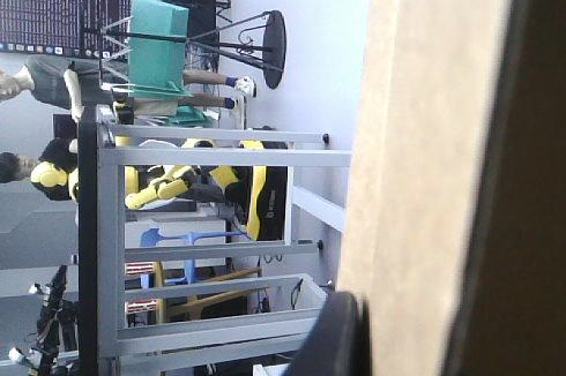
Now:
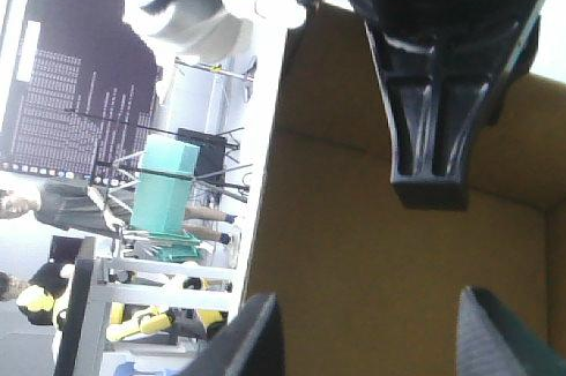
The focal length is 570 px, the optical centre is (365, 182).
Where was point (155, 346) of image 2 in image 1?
[175, 214]
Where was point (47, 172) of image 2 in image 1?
[35, 49]
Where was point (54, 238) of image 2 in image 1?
[55, 116]
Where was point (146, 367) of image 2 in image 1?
[170, 232]
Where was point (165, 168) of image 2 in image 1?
[156, 32]
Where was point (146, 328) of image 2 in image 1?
[163, 193]
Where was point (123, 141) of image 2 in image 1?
[106, 8]
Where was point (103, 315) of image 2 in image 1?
[117, 178]
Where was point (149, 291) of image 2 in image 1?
[161, 152]
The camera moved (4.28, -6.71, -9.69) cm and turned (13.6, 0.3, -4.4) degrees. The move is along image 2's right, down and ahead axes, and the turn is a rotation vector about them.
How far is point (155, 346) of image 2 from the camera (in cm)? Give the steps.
Same point in image 1: (175, 214)
Lens distortion: small
Corrected for the turn = (175, 214) rotated by (-13.6, -0.3, 4.4) degrees = (157, 338)
Parallax in y = 338 − 346 = -8 px, too small to triangulate
Depth ≈ 358.4 cm
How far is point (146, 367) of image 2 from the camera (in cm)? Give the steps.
Same point in image 1: (170, 232)
Lens distortion: small
Corrected for the turn = (170, 232) rotated by (-13.6, -0.3, 4.4) degrees = (148, 358)
Parallax in y = 358 − 367 = -9 px, too small to triangulate
Depth ≈ 350.8 cm
